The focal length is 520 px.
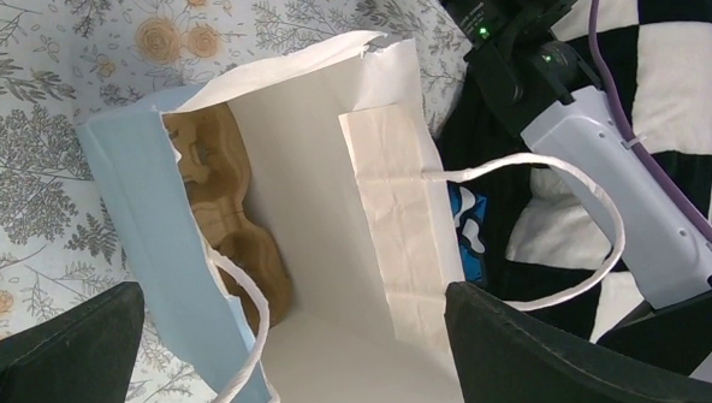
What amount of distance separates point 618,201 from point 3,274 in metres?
0.485

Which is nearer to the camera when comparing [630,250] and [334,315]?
[334,315]

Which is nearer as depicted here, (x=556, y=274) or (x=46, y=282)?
(x=46, y=282)

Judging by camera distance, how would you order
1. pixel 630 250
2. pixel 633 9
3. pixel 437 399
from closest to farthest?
1. pixel 437 399
2. pixel 630 250
3. pixel 633 9

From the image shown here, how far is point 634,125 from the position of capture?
2.031 feet

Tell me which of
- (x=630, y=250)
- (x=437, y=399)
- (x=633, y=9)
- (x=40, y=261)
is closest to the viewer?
(x=437, y=399)

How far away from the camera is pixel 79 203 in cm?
40.2

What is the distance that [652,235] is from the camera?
0.418m

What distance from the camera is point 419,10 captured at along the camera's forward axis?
24.71 inches

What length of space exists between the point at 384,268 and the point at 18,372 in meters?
0.253

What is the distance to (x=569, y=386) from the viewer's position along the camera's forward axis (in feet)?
0.277

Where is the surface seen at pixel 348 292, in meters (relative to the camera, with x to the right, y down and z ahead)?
(-0.007, 0.066, 0.372)

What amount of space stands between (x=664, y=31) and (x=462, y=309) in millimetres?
606

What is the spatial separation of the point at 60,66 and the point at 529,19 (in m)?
0.378

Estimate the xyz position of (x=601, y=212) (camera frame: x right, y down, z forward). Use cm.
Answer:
(19.8, 0.9, 43.9)

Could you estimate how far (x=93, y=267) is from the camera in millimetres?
411

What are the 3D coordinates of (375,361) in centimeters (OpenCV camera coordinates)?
(1.3, 10.8, 34.7)

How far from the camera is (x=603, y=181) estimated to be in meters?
0.434

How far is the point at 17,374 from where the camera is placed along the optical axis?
7.7cm

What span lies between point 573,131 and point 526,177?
24.9 cm

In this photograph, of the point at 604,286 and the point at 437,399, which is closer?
the point at 437,399

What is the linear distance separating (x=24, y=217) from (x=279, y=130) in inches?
8.37

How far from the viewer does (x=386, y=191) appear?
0.966 ft
